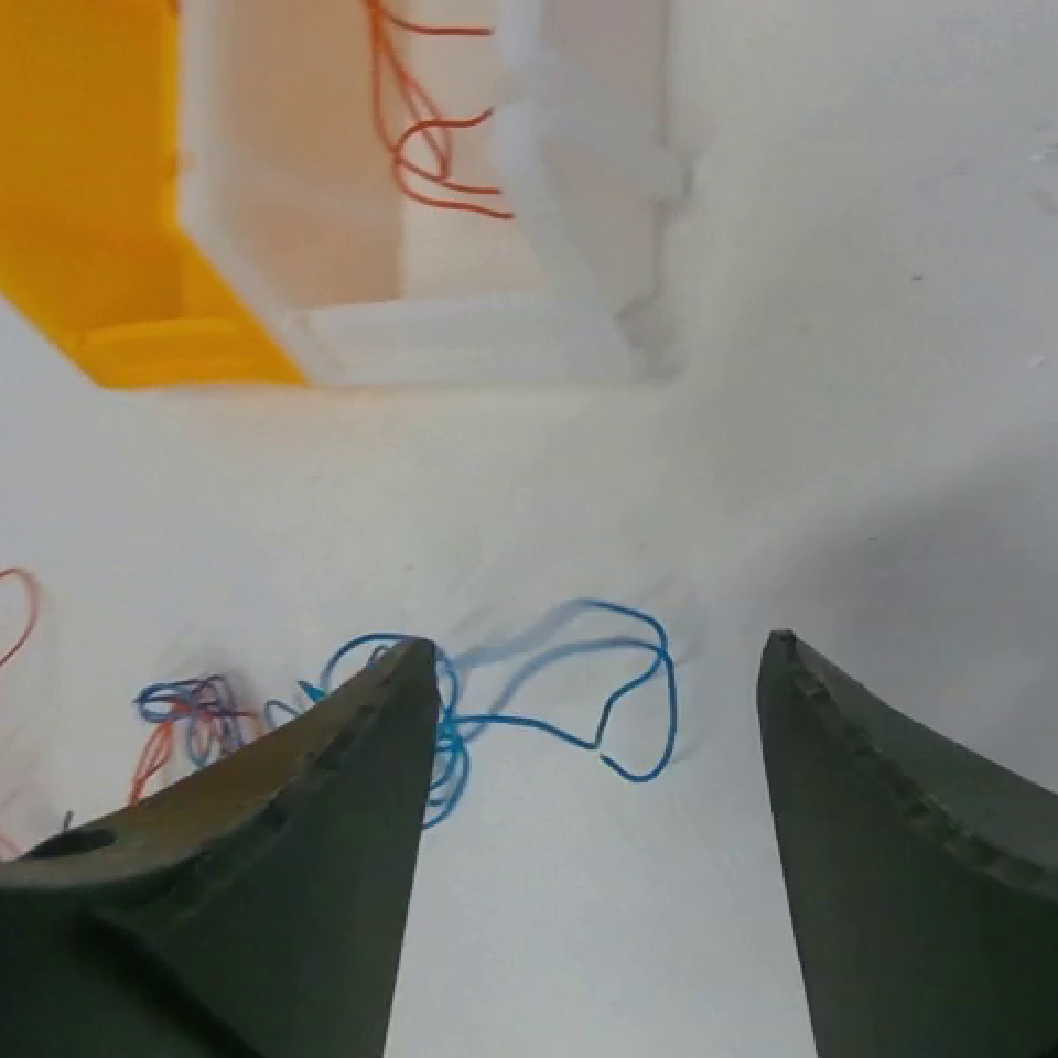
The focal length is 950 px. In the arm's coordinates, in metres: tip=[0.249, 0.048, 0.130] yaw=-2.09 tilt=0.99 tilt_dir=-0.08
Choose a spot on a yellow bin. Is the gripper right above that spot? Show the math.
Yellow bin: at (80, 247)
Spot straight below the gripper: (845, 598)
Gap right in the picture: about -0.274 m
Gap up in the picture: about 0.121 m
Picture right, in the arm's axes = (cos(yaw), sin(yaw)) = (cos(-2.09), sin(-2.09)) = (-0.496, -0.868)
Picture up, in the arm's axes = (-sin(yaw), cos(yaw)) = (0.868, -0.496)
Move = gap right * picture right + gap up * picture up = -0.274 * (-0.496, -0.868) + 0.121 * (0.868, -0.496) = (0.241, 0.178) m
New position = tip + move = (0.249, 0.048) + (0.241, 0.178) = (0.490, 0.226) m
Length of the move = sqrt(0.241^2 + 0.178^2) = 0.300 m
Lined up (within 0.02 m)? 0.300 >= 0.02, so no
